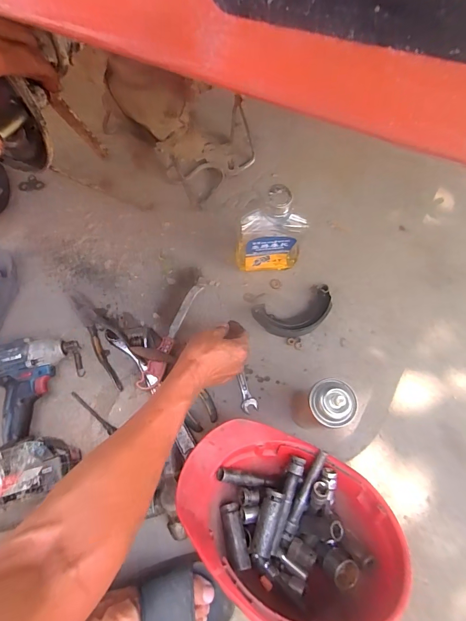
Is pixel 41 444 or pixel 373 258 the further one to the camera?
pixel 373 258

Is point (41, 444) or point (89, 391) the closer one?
point (41, 444)

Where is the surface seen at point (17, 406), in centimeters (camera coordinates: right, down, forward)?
(-33.4, 14.9, 55.2)

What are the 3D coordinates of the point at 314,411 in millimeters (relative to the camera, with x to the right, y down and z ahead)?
(99, 123, 432)

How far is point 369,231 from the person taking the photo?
0.70 meters

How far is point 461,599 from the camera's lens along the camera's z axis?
50.8cm

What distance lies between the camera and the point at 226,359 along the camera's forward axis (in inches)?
19.74

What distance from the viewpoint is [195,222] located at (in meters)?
0.71

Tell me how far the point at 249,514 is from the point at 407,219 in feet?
2.01

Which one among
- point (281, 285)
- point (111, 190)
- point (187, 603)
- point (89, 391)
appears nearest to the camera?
point (187, 603)

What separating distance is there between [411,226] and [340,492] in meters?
0.52

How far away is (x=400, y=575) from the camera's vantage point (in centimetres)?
40.9

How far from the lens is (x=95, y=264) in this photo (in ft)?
2.24

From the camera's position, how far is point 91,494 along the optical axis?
1.021 feet

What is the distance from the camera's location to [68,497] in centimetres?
30.6

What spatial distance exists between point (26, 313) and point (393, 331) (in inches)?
25.86

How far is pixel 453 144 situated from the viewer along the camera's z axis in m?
0.07

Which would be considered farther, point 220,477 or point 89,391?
point 89,391

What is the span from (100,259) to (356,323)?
1.621ft

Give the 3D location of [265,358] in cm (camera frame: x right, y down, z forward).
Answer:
(5.8, 8.5, 62.9)

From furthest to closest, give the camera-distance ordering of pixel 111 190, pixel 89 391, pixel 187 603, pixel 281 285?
pixel 111 190
pixel 281 285
pixel 89 391
pixel 187 603

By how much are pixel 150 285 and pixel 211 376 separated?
0.850 ft

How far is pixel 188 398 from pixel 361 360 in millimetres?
339
